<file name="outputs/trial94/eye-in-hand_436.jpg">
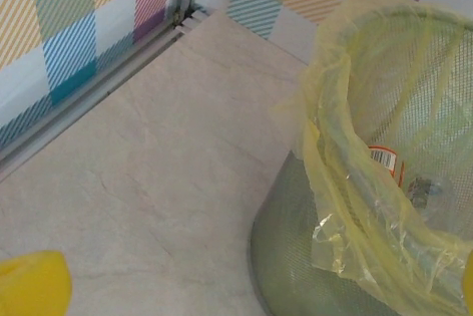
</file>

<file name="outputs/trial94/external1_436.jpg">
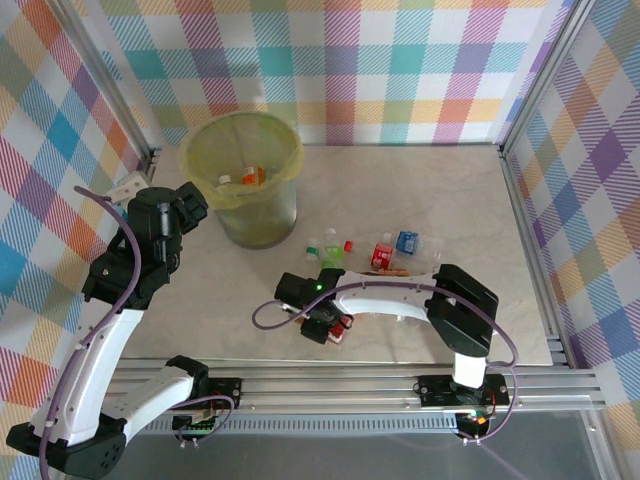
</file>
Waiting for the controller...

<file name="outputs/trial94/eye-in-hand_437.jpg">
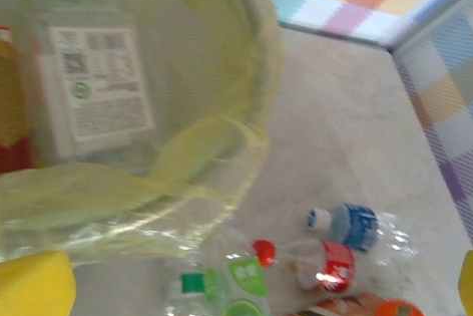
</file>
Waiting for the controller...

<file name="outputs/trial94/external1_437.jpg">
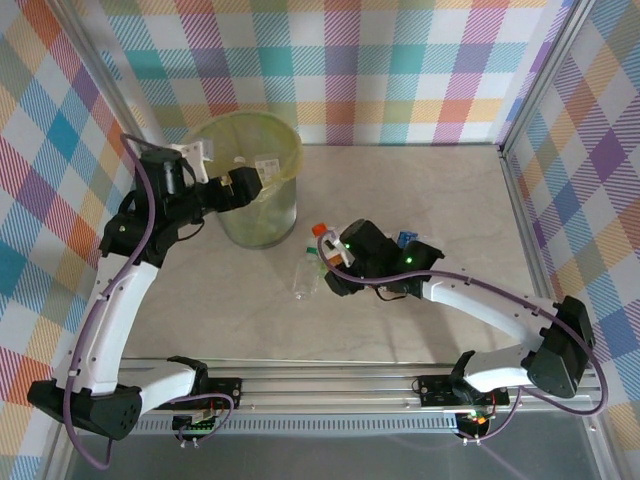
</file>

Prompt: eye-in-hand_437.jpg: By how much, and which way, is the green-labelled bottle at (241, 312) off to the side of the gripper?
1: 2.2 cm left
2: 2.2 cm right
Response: 1

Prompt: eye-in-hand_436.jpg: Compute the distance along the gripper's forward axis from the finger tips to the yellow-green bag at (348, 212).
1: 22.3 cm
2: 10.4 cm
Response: 2

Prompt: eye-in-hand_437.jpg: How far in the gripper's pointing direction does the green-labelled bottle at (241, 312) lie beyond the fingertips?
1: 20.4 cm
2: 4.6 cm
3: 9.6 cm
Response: 1

